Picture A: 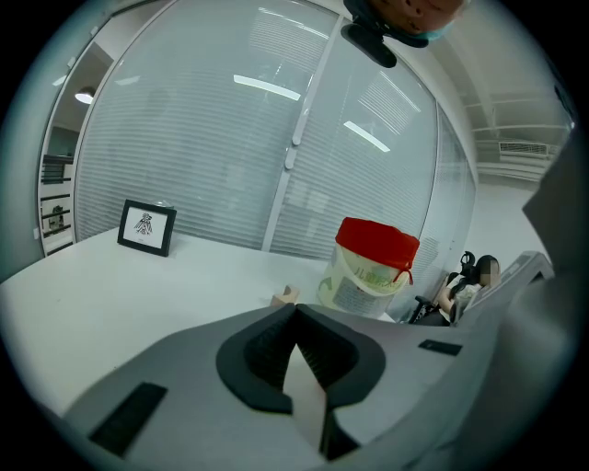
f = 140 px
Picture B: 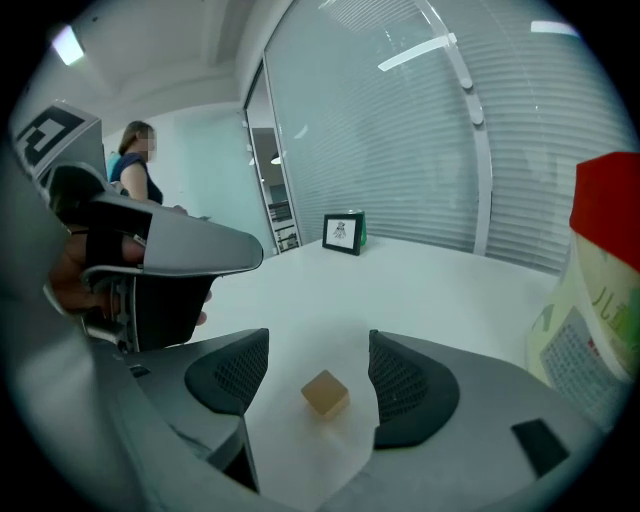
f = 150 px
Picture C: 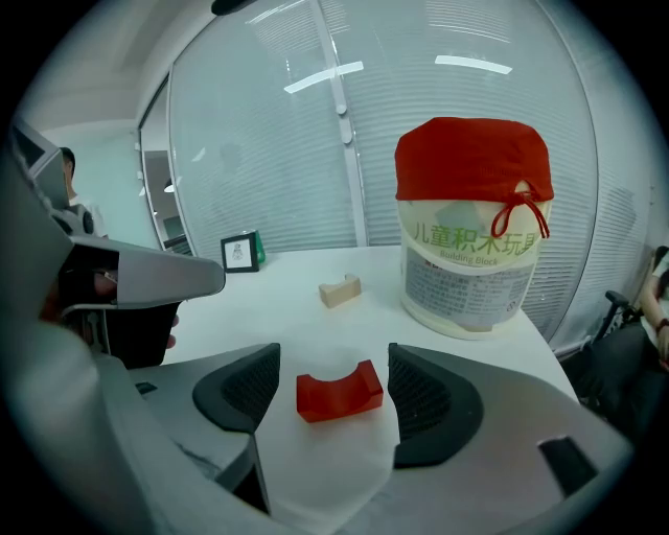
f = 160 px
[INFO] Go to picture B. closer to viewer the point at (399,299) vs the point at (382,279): point at (399,299)
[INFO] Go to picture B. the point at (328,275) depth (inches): 13.1
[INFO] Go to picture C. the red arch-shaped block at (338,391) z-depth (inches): 4.1
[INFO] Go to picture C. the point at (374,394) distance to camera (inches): 3.6
